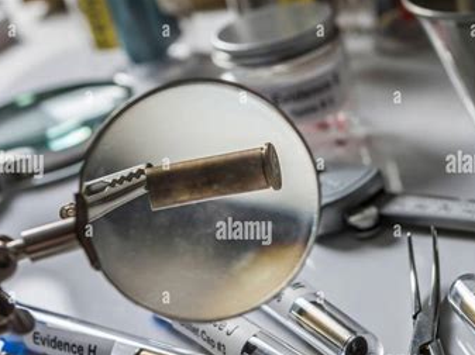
> Find the depth of the glass jar at (296, 73). Report lengths in centimeters. Use a full sentence.
The glass jar at (296, 73) sits 63.5 centimetres from the camera.
> Which is the closer of the two, the point at (439, 119) or the magnifier stand at (2, 317)? Use a full sentence.
In this photo, of the point at (439, 119) and the magnifier stand at (2, 317), the one closer to the camera is the magnifier stand at (2, 317).
> farther from camera: the point at (364, 35) than the point at (31, 352)? (Y/N)
Y
> Say the depth of the point at (296, 203). Report lengths in centimeters. Use a full sentence.
From the viewpoint of this photo, the point at (296, 203) is 48.6 centimetres away.
> Please give distance of the glass jar at (296, 73) from the magnifier stand at (2, 317). Report lengths in centimeters. Use a full sentence.
Taking depth into account, the glass jar at (296, 73) and the magnifier stand at (2, 317) are 21.8 centimetres apart.
> Please determine how far apart the point at (296, 203) and the point at (364, 35) are. Report lengths in centimeters. Use a full sentence.
The segment joining the point at (296, 203) and the point at (364, 35) has a length of 33.6 centimetres.
